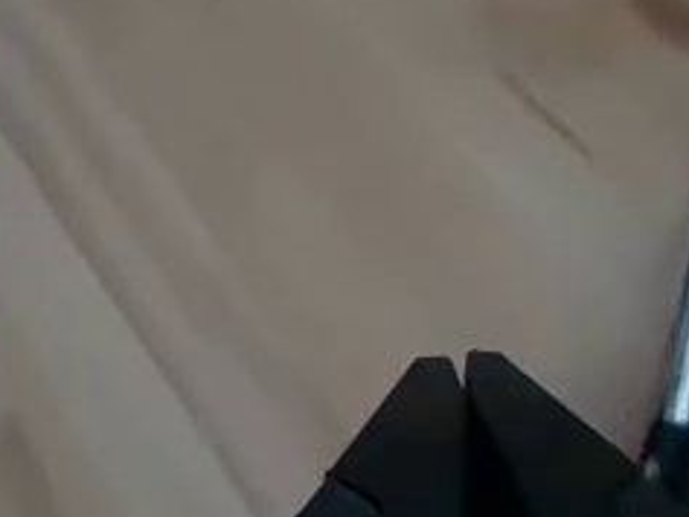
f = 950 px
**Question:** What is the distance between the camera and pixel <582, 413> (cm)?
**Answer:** 16

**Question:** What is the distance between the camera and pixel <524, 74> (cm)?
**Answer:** 17

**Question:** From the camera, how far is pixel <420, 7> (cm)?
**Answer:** 18

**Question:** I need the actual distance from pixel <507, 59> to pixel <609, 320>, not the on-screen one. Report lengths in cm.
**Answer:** 5

